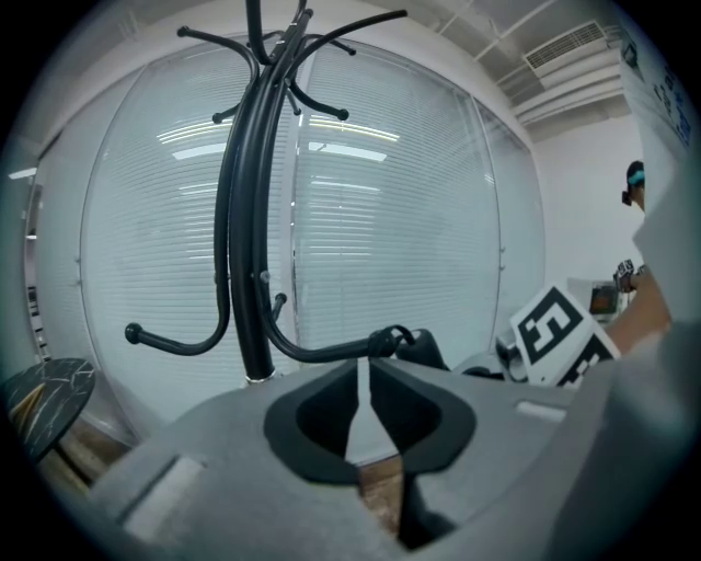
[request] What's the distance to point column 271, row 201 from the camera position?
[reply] It's roughly 16.0 in from the lens.
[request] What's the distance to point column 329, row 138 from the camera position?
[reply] It's roughly 17.3 in from the lens.
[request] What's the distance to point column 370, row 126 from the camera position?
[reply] It's roughly 18.8 in from the lens.
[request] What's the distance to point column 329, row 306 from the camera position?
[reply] It's roughly 18.9 in from the lens.
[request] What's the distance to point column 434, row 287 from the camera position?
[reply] It's roughly 23.9 in from the lens.
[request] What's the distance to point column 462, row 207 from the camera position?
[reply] It's roughly 25.2 in from the lens.
